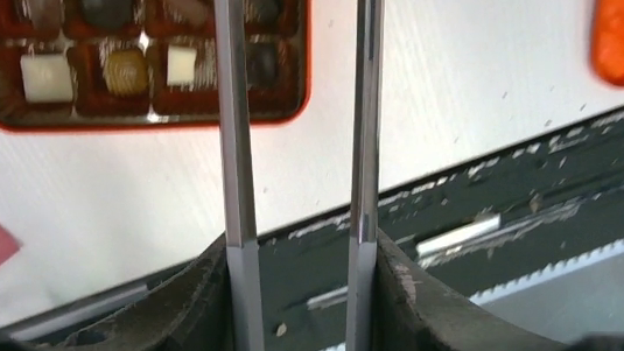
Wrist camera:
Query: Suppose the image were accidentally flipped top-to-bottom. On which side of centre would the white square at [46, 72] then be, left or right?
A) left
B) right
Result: A
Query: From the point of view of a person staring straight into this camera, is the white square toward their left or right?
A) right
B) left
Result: A
